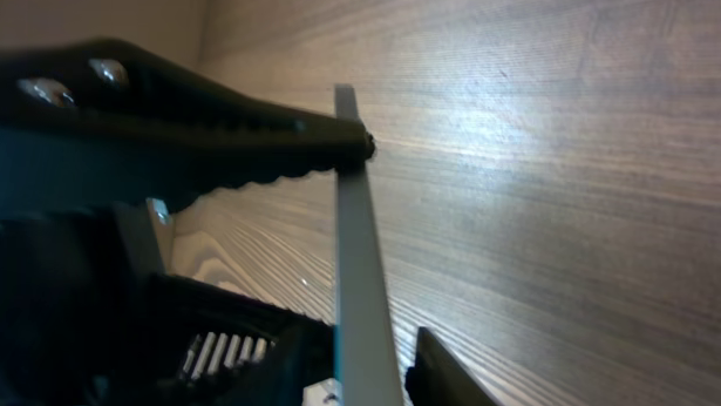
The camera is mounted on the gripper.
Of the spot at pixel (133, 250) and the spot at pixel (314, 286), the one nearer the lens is the spot at pixel (133, 250).
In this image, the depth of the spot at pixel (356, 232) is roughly 7.6 cm.
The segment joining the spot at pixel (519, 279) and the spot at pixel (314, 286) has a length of 21.3 cm.
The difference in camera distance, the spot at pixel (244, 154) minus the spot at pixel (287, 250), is -35.5 cm.
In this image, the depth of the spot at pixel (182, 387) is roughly 11.6 cm.
